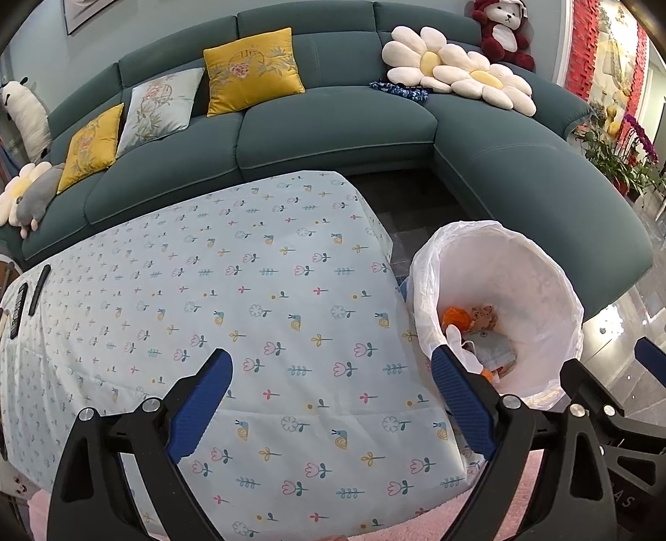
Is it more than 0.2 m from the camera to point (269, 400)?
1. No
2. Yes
2.

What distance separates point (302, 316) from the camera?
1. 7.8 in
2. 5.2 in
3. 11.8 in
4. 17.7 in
3.

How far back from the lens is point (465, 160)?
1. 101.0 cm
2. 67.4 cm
2.

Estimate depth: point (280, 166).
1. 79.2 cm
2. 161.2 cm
1.

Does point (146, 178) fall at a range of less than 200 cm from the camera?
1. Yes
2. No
1.

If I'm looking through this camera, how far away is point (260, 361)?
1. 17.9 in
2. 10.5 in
2.

